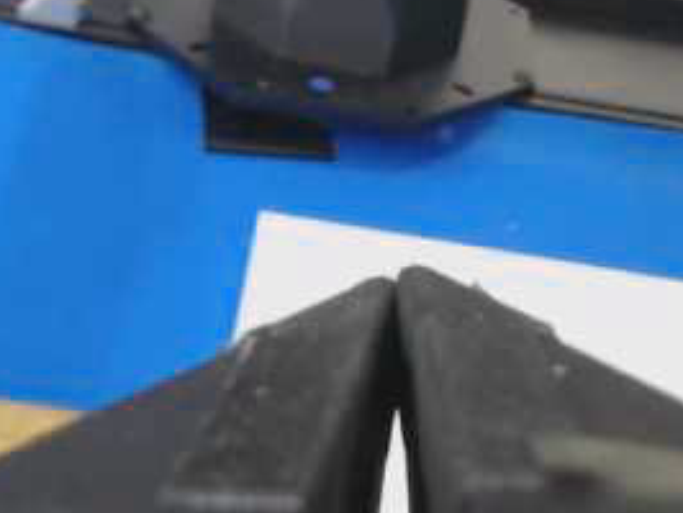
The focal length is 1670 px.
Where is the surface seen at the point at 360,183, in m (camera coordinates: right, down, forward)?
(0.008, -0.030, 0.694)

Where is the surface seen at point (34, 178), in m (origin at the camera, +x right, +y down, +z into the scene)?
(-0.113, -0.029, 0.622)

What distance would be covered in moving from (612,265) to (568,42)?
224 mm

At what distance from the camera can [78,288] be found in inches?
22.48

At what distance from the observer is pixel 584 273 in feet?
2.129

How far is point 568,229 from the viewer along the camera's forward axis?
0.672 meters

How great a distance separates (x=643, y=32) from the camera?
86.2cm

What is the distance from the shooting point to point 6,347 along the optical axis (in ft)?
1.766

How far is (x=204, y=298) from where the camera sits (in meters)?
0.574

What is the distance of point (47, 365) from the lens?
1.747 ft

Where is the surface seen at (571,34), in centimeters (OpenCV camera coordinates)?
(11.9, -11.5, 85.5)

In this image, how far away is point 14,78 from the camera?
2.260 feet

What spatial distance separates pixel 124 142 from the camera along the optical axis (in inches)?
25.70
